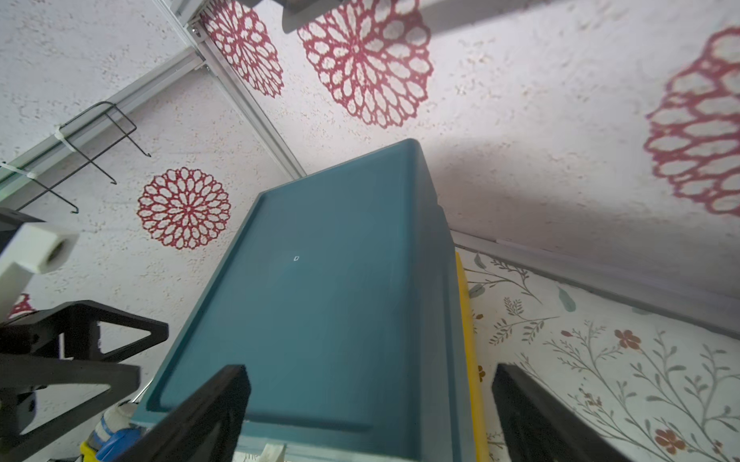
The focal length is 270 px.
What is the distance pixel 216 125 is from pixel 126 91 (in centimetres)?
15.4

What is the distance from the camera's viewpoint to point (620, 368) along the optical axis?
25.3 cm

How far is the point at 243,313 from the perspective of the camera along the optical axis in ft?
0.640

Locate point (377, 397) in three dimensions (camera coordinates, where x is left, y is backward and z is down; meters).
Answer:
(-0.004, -0.120, 0.069)

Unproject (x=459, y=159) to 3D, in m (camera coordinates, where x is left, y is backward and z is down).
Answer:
(-0.119, -0.358, -0.090)

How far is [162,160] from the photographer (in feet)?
1.788

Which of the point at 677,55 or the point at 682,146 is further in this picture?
the point at 682,146

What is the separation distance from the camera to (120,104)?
467 millimetres

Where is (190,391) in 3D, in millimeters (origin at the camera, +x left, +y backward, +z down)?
(115, -172, 96)

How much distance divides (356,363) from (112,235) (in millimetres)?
630

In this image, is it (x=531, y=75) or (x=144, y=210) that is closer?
(x=531, y=75)

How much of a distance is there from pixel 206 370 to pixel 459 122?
0.329 m

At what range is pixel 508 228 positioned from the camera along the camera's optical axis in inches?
15.30

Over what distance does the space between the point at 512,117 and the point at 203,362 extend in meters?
0.337

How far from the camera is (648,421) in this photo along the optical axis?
0.226 meters

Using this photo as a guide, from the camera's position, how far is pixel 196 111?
1.850 ft

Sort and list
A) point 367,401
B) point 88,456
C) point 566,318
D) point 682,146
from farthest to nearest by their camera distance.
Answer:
point 88,456
point 566,318
point 682,146
point 367,401

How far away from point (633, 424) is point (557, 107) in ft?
0.869

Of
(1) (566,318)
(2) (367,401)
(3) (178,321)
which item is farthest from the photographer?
(3) (178,321)

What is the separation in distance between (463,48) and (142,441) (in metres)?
0.319

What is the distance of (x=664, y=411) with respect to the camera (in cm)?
22.5

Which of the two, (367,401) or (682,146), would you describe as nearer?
(367,401)

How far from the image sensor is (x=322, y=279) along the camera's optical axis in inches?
7.05
